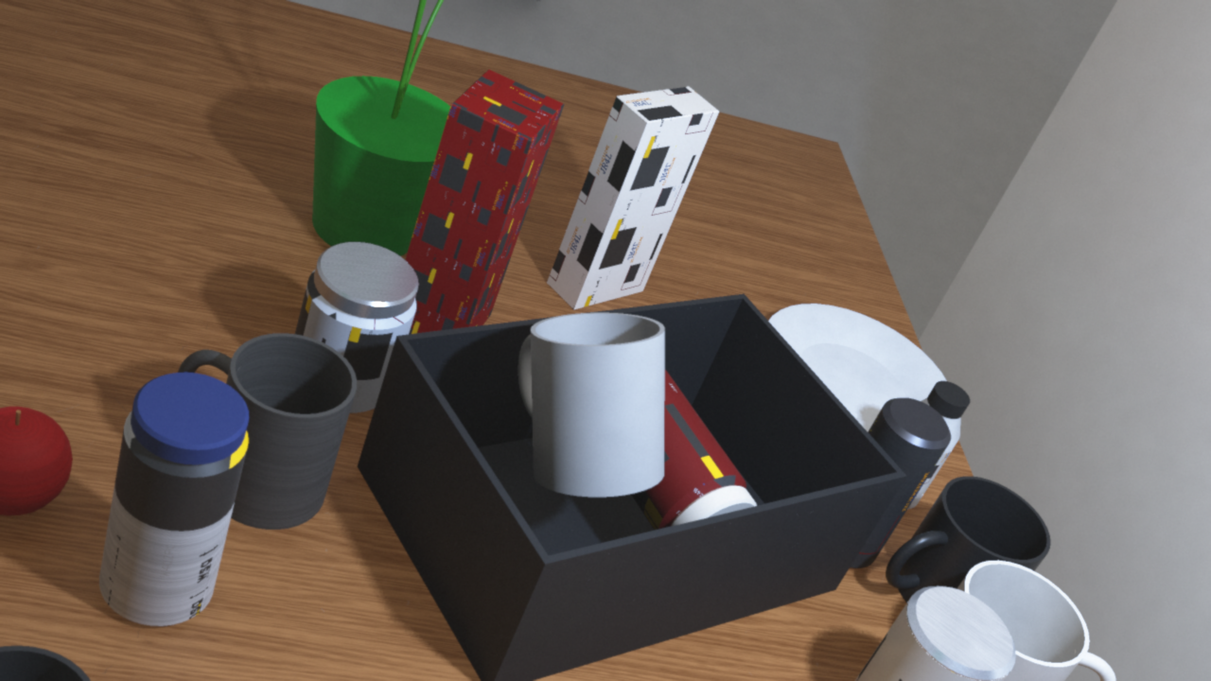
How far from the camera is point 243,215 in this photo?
116.2cm

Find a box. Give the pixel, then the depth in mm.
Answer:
[478,200], 1026 mm

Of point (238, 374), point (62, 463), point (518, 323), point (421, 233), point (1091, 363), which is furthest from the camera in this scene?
point (1091, 363)

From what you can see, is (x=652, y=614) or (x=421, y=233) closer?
(x=652, y=614)

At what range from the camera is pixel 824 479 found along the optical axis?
1031 mm

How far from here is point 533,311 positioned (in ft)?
3.899

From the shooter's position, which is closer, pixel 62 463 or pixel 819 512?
pixel 62 463

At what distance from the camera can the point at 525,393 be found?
3.154ft

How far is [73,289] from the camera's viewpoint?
3.368 ft

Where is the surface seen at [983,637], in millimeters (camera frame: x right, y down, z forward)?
(236, 186, 883)

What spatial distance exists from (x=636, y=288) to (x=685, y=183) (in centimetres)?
11.4

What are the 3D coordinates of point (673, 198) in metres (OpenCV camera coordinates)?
(0.057, -0.120, 1.196)

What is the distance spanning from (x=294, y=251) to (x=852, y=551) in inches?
19.80

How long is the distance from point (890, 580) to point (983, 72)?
2.929 m

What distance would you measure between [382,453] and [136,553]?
0.658ft

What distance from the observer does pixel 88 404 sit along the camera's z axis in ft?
3.100

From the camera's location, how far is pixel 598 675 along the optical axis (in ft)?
2.970

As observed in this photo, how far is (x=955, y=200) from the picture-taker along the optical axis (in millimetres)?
3051
